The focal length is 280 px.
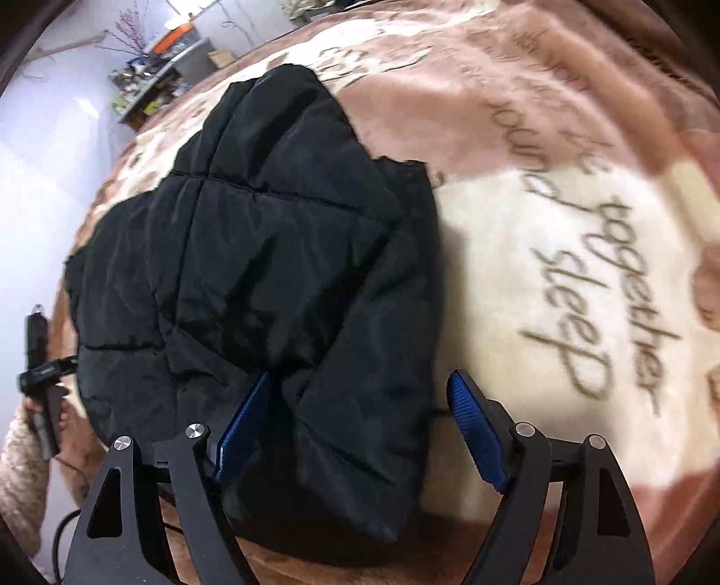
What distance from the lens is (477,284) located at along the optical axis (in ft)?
0.51

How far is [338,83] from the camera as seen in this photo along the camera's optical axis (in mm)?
305

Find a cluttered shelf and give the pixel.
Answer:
(149, 85)

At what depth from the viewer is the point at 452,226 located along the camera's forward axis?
175 mm

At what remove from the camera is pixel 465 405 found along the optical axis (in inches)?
3.76

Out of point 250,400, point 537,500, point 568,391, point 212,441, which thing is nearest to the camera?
point 537,500

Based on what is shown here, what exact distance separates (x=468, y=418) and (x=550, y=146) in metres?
0.20

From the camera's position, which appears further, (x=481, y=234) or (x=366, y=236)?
(x=481, y=234)

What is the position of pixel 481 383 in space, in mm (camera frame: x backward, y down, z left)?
(-135, 44, -68)

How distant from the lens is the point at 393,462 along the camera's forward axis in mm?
92

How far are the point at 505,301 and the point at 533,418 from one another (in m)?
0.07

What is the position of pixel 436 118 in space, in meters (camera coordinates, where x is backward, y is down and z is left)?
(-0.204, -0.169, -0.073)

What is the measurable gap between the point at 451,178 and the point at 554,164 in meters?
0.09

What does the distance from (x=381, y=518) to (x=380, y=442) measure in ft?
0.11

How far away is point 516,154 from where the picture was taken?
16.3 centimetres

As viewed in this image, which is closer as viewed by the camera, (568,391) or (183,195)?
(568,391)

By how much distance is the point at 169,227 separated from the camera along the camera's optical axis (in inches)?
5.37

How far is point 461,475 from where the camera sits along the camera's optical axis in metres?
0.12
